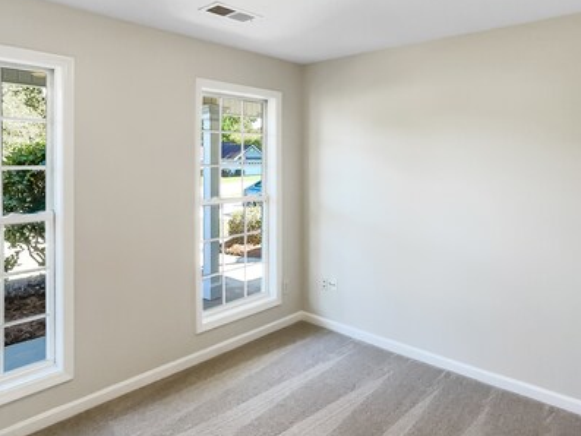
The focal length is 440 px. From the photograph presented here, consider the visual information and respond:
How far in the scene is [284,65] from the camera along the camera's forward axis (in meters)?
4.20

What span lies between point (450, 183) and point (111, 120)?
7.93 feet

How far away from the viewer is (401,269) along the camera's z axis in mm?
3607

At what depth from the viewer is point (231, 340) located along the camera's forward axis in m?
3.83

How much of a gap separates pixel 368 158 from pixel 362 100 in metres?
0.51

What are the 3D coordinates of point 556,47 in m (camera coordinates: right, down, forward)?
(1.69, -1.07, 2.71)

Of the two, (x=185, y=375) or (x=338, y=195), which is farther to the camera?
(x=338, y=195)

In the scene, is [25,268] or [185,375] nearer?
[25,268]

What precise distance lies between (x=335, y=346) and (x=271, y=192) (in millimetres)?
1548

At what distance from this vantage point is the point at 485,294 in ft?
10.1

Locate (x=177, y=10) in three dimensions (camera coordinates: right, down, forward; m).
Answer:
(-0.69, -1.28, 2.88)

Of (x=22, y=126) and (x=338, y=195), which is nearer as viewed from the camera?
(x=22, y=126)

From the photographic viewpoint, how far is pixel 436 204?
3.35 meters

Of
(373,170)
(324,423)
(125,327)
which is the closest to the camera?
(324,423)

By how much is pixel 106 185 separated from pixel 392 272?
89.8 inches

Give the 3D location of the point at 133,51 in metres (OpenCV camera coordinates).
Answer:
(-1.04, -1.11, 3.14)

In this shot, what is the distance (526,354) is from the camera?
288 cm

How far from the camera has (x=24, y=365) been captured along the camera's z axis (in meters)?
2.85

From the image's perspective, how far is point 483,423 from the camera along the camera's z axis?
8.42 feet

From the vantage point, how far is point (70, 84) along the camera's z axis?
2.85m

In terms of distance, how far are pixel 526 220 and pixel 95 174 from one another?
2.86 metres

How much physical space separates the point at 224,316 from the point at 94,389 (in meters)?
1.14

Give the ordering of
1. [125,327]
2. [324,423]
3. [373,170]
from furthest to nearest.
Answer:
[373,170], [125,327], [324,423]
